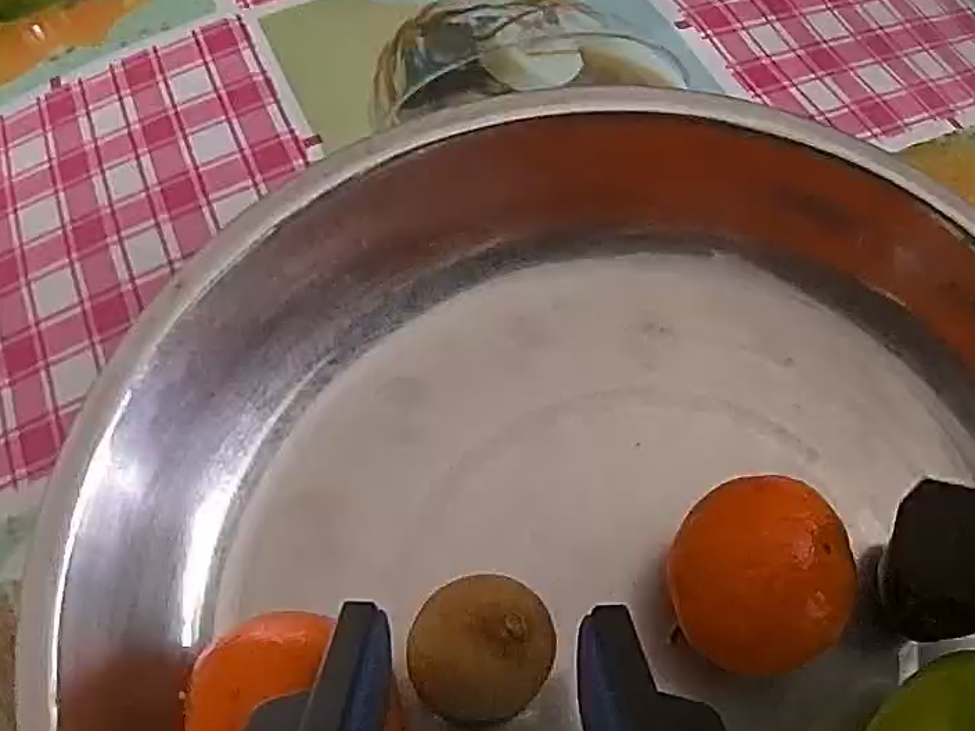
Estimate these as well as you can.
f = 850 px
Turning the photo upside down by flipping it top to bottom, on which side would the steel bowl near [737, 150] appear, left or right?
Right
Is the part of the steel bowl near [737, 150] lost if only the right half of the frame is kept?
No
